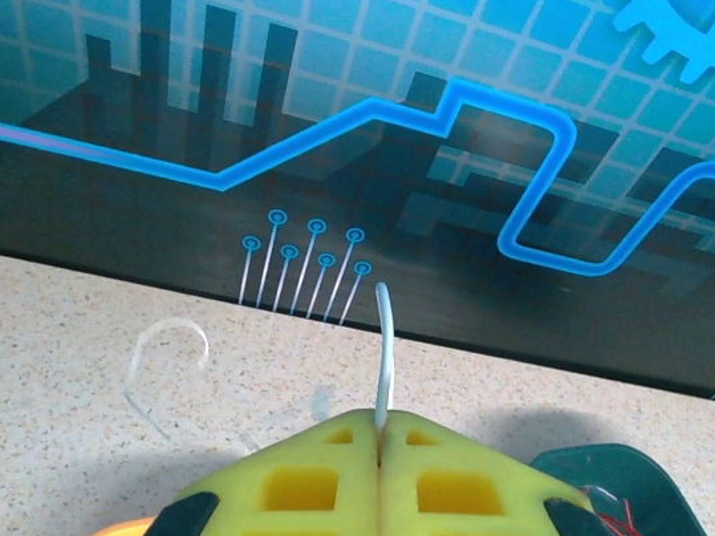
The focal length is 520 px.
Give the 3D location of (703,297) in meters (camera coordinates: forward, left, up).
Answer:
(0.530, -0.365, -0.031)

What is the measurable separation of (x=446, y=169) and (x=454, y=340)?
230mm

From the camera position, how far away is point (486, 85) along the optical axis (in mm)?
378

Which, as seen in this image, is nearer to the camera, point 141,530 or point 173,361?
point 141,530

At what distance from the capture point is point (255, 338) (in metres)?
0.53

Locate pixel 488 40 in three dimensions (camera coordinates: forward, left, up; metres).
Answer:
(0.355, -0.093, 0.160)

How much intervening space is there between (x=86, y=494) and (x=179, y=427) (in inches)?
3.16

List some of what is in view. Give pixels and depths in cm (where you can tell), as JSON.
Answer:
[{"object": "blue back wall", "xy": [348, 53], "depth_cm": 36.5}, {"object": "thin white cable", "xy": [388, 358]}]

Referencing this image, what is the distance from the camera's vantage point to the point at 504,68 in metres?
0.37

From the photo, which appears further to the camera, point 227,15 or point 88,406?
point 88,406

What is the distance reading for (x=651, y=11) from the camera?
33.7 centimetres

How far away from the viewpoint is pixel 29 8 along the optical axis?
351 mm

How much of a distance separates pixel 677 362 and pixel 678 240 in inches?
8.18

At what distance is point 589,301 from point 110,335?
0.48m

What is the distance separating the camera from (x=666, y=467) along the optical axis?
55.4 cm

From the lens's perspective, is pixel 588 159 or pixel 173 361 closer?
pixel 588 159

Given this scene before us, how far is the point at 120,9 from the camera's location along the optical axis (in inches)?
13.75

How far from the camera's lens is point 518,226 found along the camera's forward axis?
471 mm
